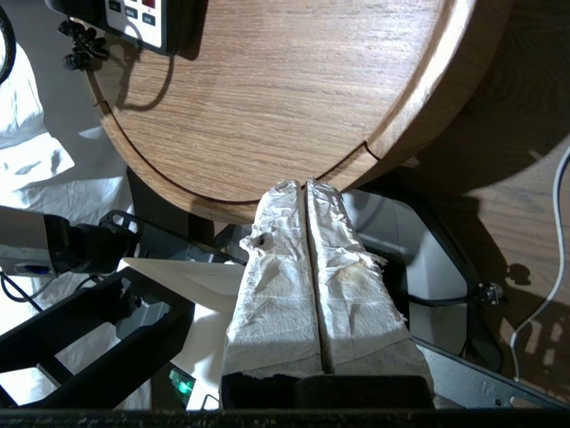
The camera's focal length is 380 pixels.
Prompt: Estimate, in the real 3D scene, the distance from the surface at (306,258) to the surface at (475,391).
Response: About 38.9 cm.

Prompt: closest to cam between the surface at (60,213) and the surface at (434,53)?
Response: The surface at (434,53).

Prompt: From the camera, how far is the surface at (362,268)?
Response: About 9.3 cm.

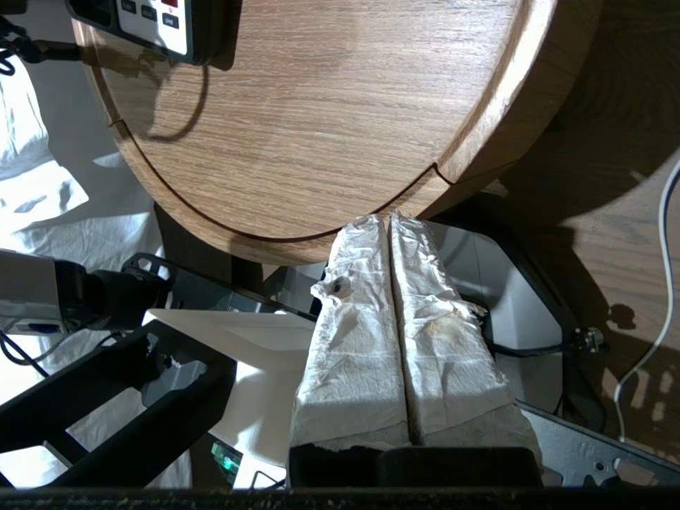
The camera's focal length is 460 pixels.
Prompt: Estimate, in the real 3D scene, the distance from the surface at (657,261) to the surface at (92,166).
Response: About 89.7 cm.

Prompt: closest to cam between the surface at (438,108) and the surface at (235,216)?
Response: The surface at (438,108).

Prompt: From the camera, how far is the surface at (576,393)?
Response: About 58.9 cm.

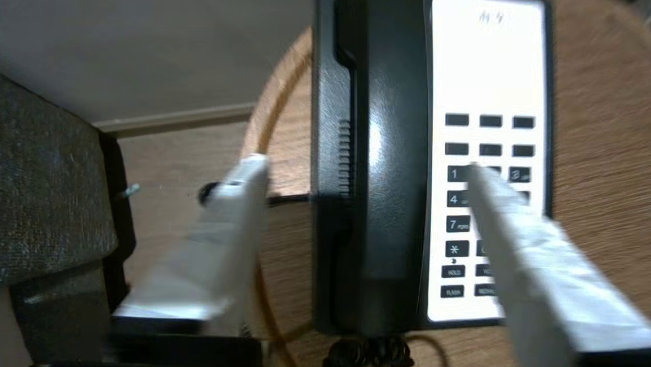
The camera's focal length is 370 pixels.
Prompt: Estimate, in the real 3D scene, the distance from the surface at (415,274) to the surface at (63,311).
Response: About 57.4 cm.

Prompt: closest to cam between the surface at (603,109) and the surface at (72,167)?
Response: The surface at (603,109).

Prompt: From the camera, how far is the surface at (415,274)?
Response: About 18.8 cm.

